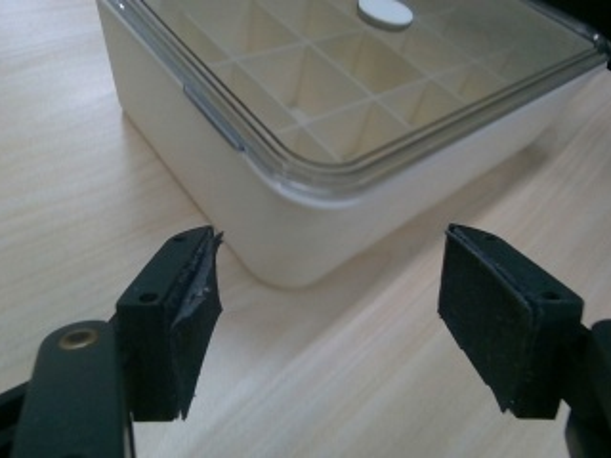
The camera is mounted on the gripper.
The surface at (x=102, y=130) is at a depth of 9.8 inches.
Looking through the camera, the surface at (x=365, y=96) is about 9.9 inches away.
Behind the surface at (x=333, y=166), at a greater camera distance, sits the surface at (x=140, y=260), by 1.9 inches.
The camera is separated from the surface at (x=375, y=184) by 6.3 inches.
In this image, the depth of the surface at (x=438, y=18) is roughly 13.9 inches.
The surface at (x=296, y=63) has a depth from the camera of 10.8 inches.
